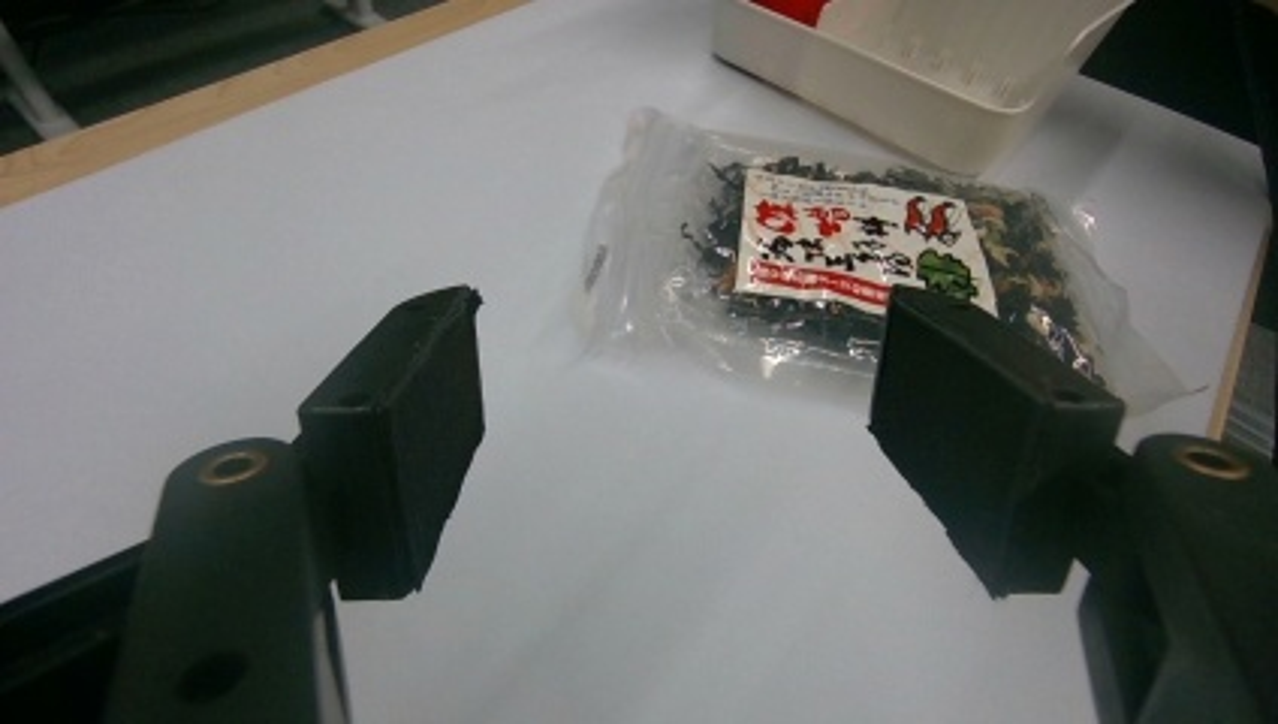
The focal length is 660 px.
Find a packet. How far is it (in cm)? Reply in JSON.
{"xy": [758, 239], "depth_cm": 32.2}
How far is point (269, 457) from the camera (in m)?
0.073
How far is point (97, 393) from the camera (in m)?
0.257
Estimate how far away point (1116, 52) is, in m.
0.529
